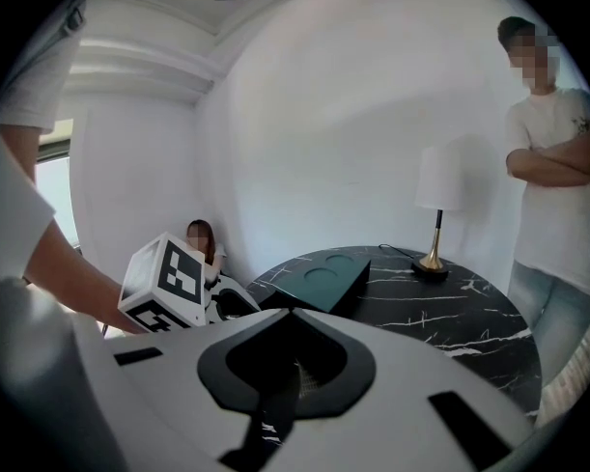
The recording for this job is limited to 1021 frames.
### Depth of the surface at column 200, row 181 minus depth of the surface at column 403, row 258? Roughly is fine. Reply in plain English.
By about 0.73 m.

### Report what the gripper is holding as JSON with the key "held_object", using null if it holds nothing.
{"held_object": null}

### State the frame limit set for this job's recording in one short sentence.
The recording is limited to 1021 frames.

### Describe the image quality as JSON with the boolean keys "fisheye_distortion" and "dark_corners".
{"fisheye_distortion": true, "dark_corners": true}

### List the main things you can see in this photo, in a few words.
Table lamp, round table, dark green box-like object, marker cube, people, gripper

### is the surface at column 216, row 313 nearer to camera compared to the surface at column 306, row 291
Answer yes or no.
yes

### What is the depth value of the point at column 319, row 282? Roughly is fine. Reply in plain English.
It's roughly 0.31 m from the lens.

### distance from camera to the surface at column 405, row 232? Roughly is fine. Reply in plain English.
It's roughly 0.55 m from the lens.

